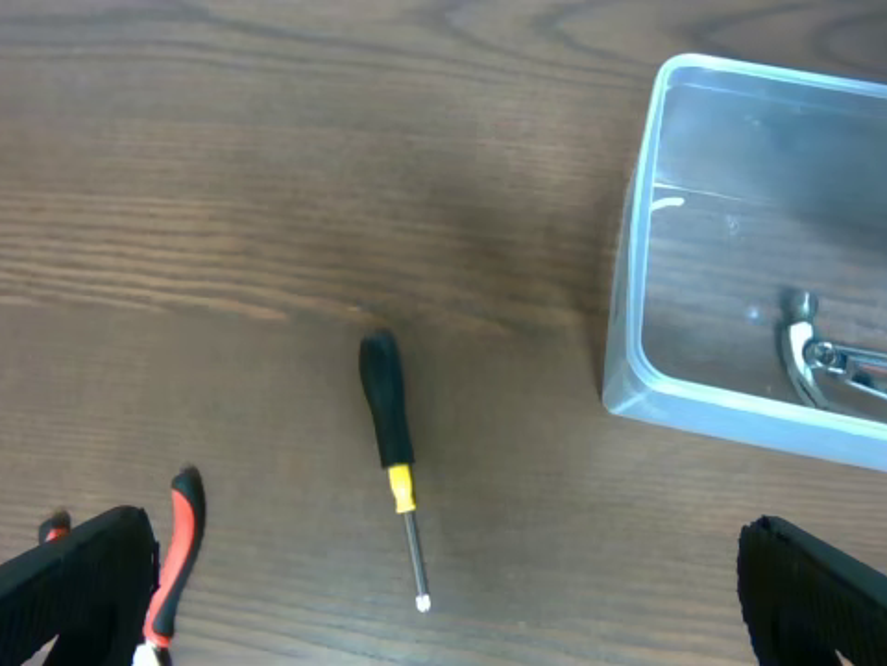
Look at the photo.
Based on this wrist cam shot, is the screwdriver left of where the TCP is now? (Y/N)

Y

Determine the axial distance between the fingertips and the container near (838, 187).

0.317 m

Where does the container sit laterally compared with the fingertips?

0.252 m right

What is the depth gap between the gripper fingertips and the screwdriver, along the approach direction only?

0.222 m

